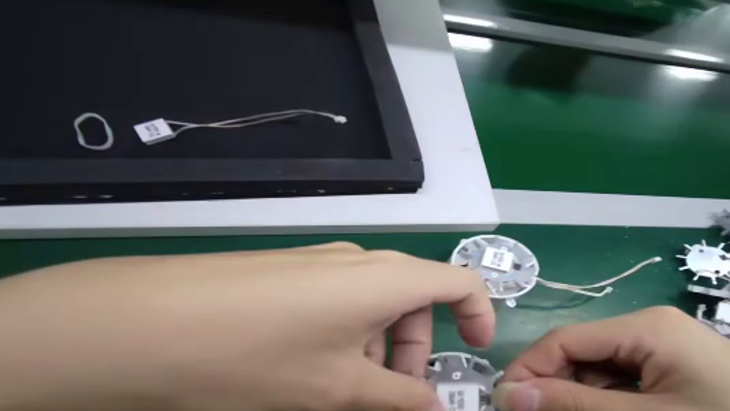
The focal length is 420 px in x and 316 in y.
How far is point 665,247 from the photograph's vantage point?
0.271 meters

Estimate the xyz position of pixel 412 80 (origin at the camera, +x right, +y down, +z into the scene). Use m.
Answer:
(0.039, -0.128, 0.342)

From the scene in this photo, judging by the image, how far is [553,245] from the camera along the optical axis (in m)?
0.274

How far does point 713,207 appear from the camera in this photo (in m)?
0.296

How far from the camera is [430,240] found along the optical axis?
28.0 cm

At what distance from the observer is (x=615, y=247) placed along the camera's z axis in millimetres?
272

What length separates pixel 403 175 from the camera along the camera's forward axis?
0.835 ft

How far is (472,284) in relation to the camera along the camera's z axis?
146 mm

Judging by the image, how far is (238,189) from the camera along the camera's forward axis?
25.5 centimetres

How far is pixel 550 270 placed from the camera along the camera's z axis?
0.844 ft

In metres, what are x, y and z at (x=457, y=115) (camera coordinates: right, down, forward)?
(0.071, -0.090, 0.323)
